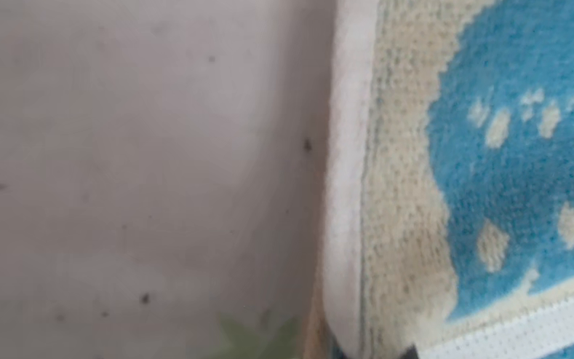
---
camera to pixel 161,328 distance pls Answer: 9.5 centimeters
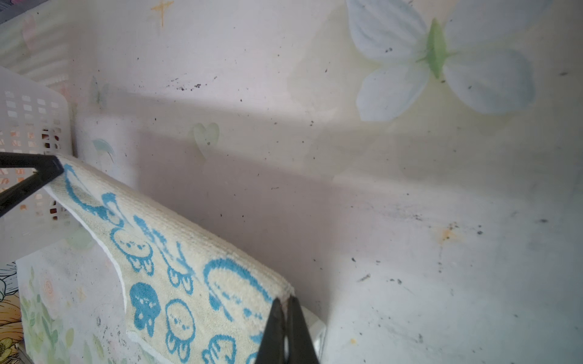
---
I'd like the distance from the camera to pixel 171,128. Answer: 21.9 centimeters
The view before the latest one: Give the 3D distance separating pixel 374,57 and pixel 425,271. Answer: 4.4 centimeters
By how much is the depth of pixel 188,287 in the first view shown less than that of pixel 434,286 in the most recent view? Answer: 3.9 centimeters
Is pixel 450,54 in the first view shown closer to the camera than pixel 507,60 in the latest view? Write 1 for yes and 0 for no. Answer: 1
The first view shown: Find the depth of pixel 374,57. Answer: 8.1 centimeters
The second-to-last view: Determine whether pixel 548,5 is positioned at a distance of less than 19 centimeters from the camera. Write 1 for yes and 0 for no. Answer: 1
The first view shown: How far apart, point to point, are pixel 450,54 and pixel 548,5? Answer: 2.1 centimeters
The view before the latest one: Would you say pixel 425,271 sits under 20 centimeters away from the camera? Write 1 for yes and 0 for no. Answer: 1
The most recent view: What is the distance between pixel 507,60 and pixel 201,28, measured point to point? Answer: 22.7 centimeters
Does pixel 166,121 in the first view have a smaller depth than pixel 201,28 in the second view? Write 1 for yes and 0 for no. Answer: 1
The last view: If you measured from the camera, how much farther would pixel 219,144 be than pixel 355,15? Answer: 5.8 centimeters
